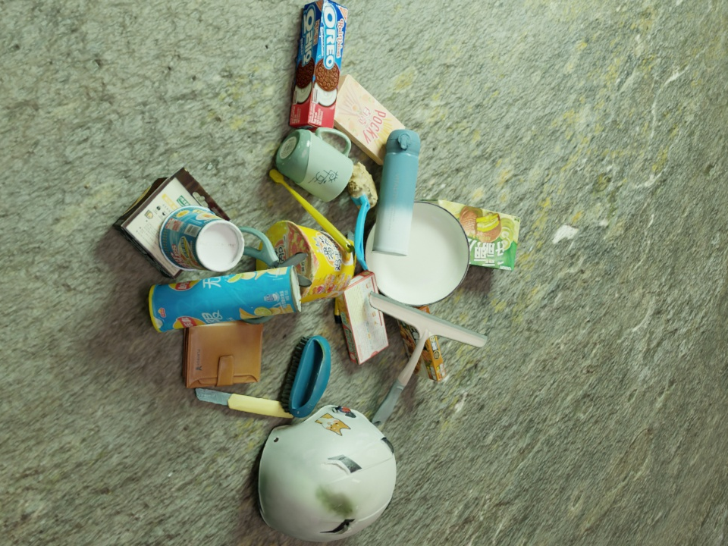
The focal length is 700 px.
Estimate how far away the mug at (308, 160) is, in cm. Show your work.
Edge pixels: (274, 165), (353, 165)
True span across the view ≈ 12.8 cm
Span in pixels = 353 − 274 = 79 px
Distance = focal length × true span ÷ span in pixels = 700 × 12.8 ÷ 79 = 113.4 cm
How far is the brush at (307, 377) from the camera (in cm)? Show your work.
Edge pixels: (319, 335), (294, 417)
True span across the view ≈ 14.5 cm
Span in pixels = √((319 − 294)² + (417 − 335)²) = 86 px
Distance = focal length × true span ÷ span in pixels = 700 × 14.5 ÷ 86 = 118.0 cm
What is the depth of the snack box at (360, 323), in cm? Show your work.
Edge pixels: (351, 280), (368, 359)
True span across the view ≈ 14.7 cm
Span in pixels = √((368 − 351)² + (359 − 280)²) = 81 px
Distance = focal length × true span ÷ span in pixels = 700 × 14.7 ÷ 81 = 127.0 cm
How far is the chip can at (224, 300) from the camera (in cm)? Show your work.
Edge pixels: (148, 310), (300, 289)
True span across the view ≈ 22.3 cm
Span in pixels = √((300 − 148)² + (310 − 289)²) = 153 px
Distance = focal length × true span ÷ span in pixels = 700 × 22.3 ÷ 153 = 102.0 cm
